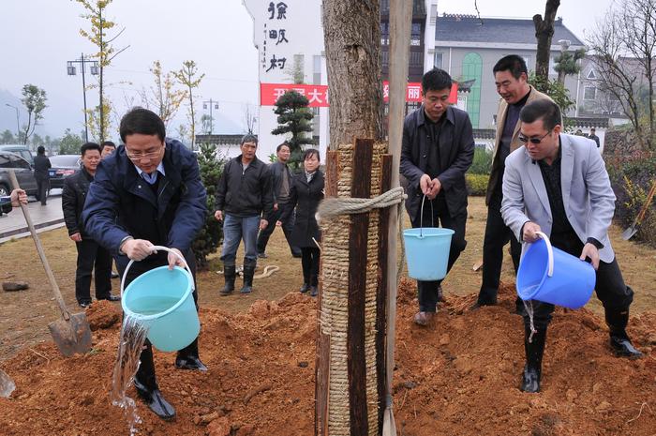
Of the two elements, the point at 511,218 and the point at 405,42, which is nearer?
the point at 405,42

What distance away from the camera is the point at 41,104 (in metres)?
36.1

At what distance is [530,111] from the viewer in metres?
2.82

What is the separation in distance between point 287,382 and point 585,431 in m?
1.70

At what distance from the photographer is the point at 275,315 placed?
4633 millimetres

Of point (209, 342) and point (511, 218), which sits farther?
point (209, 342)

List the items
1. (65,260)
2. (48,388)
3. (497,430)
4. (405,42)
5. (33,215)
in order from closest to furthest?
(405,42)
(497,430)
(48,388)
(65,260)
(33,215)

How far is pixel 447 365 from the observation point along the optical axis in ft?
11.3

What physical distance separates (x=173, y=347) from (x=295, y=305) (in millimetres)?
2348

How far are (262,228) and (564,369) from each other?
3963mm

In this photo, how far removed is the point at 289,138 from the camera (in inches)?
826

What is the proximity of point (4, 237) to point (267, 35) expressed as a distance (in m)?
16.4

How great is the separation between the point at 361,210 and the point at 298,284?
4579 millimetres

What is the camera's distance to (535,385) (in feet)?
9.78

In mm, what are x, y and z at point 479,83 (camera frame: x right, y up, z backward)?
(12461, 11033, -43781)

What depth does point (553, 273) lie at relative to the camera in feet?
8.23

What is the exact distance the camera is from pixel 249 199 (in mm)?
6094

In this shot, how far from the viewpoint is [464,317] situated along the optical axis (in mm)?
3957

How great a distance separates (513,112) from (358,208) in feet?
7.60

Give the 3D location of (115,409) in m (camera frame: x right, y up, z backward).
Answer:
(-1.17, -1.05, -2.93)

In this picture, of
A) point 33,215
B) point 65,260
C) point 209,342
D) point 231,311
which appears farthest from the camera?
point 33,215

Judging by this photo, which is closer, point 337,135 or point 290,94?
point 337,135

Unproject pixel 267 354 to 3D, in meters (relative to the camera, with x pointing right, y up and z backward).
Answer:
(-0.44, -0.99, -3.87)
